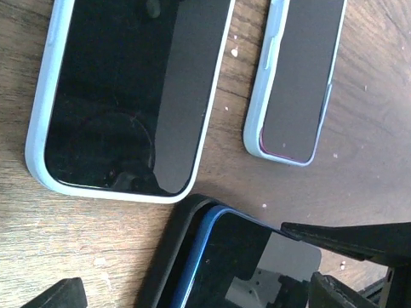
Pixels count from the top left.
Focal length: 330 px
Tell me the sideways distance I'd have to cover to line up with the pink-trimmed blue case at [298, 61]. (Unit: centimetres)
right by 6.3 centimetres
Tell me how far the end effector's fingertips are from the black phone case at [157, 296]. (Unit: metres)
approximately 0.067 metres
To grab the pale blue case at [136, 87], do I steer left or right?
left
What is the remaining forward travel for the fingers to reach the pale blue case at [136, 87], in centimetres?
approximately 6.0 centimetres
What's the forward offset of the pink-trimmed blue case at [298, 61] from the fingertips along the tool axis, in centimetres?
approximately 14.3 centimetres
